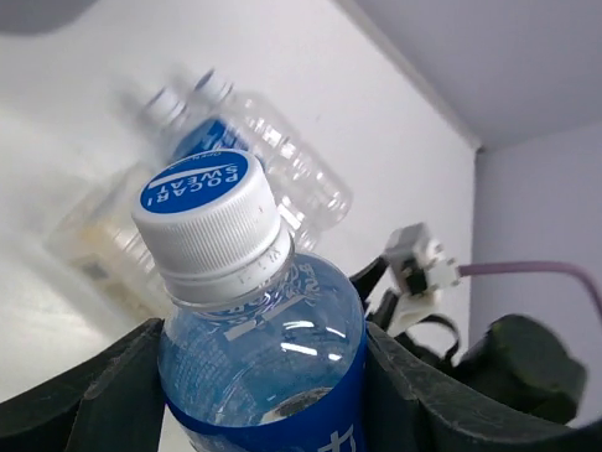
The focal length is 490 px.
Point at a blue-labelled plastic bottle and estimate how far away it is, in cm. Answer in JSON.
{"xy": [261, 356], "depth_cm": 11.5}
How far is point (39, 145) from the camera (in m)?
0.373
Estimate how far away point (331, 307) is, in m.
0.122
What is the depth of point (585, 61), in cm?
76.4
